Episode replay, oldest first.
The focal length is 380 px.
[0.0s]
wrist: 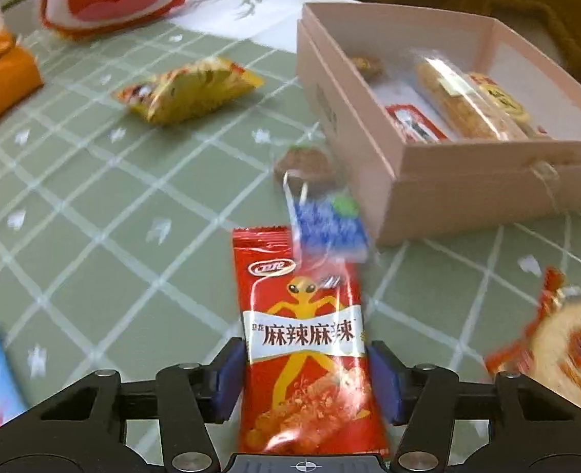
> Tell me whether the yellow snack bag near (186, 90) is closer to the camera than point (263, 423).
no
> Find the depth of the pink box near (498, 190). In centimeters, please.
18.3 centimetres
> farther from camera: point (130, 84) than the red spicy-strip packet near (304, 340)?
yes
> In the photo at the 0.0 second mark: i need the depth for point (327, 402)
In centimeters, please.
13.2 centimetres
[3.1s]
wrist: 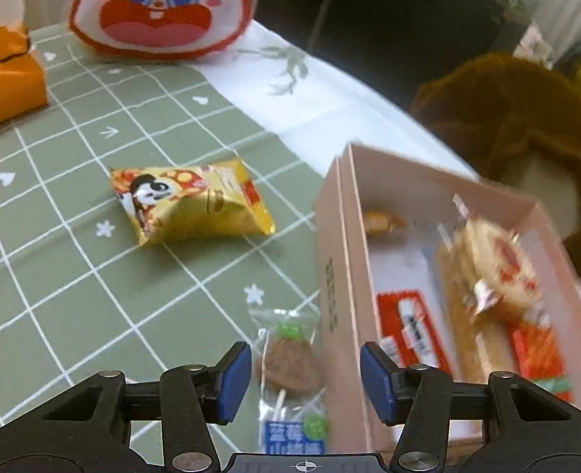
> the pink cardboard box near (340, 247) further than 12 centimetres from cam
yes
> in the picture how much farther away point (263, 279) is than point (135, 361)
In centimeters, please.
5.7 centimetres
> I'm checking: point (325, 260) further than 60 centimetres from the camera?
no
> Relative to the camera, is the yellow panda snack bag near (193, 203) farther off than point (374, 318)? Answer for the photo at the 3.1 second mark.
yes
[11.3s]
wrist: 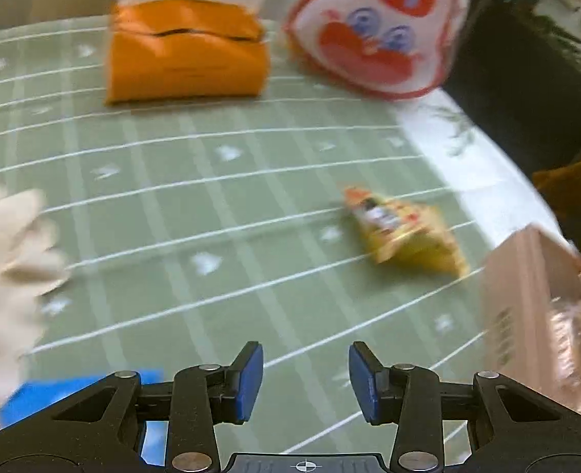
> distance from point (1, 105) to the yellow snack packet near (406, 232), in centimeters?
36.5 centimetres
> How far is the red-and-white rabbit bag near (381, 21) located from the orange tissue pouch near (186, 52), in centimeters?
22.2 centimetres
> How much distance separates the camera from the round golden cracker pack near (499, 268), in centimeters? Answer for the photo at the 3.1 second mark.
23.9 centimetres
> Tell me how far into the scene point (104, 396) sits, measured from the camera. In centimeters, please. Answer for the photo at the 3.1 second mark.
7.8 centimetres
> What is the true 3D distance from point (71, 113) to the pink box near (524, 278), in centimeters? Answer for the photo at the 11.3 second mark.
39.6 centimetres
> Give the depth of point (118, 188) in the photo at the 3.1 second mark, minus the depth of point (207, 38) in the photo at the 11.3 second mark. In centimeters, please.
-5.5 centimetres
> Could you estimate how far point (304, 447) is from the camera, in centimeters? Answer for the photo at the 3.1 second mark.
18.3 centimetres
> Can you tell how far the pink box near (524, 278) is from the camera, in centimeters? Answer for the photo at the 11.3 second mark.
26.3 centimetres
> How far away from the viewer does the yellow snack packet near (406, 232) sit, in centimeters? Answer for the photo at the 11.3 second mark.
27.0 centimetres
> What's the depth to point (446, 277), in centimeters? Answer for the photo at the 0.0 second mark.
19.1 centimetres
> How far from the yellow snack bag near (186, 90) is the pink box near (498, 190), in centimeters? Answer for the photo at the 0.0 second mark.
21.3 centimetres
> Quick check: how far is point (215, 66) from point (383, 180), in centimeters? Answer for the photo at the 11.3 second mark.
18.8 centimetres
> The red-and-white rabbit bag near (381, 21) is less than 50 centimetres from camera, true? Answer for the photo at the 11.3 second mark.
yes
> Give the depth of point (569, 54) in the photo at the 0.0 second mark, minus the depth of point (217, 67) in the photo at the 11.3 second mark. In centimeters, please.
13.4 centimetres
